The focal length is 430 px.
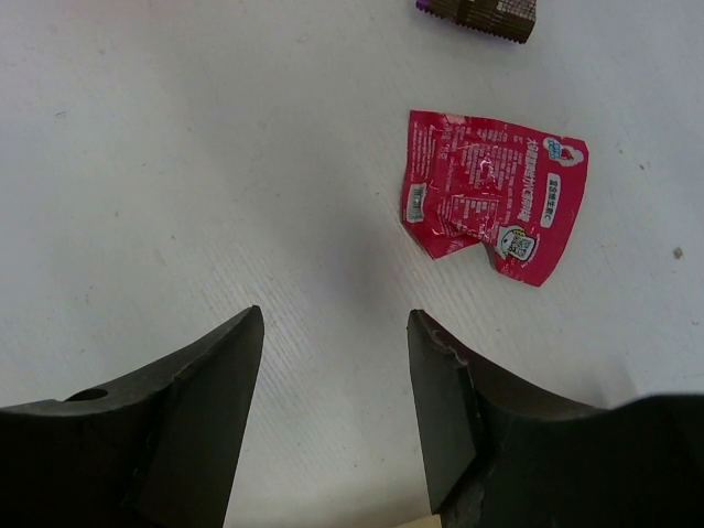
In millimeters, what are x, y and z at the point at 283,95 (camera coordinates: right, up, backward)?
(-40, 98, -252)

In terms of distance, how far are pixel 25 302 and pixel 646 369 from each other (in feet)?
1.268

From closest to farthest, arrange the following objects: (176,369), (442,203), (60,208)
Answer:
(176,369)
(442,203)
(60,208)

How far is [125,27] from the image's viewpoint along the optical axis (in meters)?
0.252

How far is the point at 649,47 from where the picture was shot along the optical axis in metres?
0.243

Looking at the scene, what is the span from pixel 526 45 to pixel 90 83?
10.04 inches

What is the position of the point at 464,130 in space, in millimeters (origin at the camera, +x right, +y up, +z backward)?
(64, 76, -245)

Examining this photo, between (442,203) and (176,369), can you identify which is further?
(442,203)

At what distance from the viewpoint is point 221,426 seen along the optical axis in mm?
103

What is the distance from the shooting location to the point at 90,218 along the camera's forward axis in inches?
10.33

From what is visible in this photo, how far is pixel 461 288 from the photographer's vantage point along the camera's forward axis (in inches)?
10.18

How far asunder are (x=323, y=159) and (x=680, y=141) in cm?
20.6

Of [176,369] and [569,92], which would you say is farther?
[569,92]

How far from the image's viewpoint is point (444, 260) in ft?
0.844

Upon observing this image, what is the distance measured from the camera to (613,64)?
24.4cm

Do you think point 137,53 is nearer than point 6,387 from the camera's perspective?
Yes

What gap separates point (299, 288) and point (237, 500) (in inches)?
5.73

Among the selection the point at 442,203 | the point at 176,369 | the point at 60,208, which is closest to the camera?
the point at 176,369

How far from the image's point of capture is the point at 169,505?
0.077m

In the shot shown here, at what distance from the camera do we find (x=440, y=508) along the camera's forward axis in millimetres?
98

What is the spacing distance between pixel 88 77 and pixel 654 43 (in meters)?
0.328

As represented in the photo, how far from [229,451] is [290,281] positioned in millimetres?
156

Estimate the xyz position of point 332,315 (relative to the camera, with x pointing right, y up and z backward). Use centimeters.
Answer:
(-1.2, -3.1, -26.2)
